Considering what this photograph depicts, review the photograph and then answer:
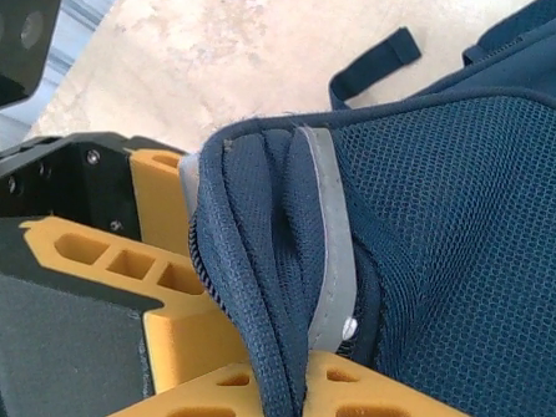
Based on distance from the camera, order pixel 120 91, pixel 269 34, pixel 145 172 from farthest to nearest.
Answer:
pixel 120 91, pixel 269 34, pixel 145 172

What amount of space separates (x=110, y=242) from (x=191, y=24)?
458 millimetres

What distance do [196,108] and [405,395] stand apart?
1.420 feet

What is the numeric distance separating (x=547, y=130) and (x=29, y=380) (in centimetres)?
16.6

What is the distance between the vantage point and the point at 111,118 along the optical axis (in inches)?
21.62

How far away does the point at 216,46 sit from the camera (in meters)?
0.485

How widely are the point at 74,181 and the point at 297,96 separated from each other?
27.5 cm

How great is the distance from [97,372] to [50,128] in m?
0.590

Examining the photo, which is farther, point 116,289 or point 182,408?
point 116,289

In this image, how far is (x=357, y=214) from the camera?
5.13 inches

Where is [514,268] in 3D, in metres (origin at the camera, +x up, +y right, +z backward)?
(-0.018, 0.072, -0.147)

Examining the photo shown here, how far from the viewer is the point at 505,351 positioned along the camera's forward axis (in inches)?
5.53

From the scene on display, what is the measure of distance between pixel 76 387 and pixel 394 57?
13.03 inches

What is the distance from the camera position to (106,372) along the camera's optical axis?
95mm

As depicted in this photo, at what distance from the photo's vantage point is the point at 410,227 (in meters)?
0.136

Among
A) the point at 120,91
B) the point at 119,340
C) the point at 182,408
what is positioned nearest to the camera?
the point at 182,408

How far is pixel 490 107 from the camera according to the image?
157mm

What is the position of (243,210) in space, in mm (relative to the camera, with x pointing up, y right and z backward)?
(0, -6, -86)

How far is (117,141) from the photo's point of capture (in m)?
0.177

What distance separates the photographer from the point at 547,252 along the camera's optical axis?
15.1 centimetres

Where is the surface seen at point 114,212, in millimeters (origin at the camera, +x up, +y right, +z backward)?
(-1, -58, -174)

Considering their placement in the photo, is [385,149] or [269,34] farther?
[269,34]

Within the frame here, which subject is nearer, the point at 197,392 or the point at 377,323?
the point at 197,392
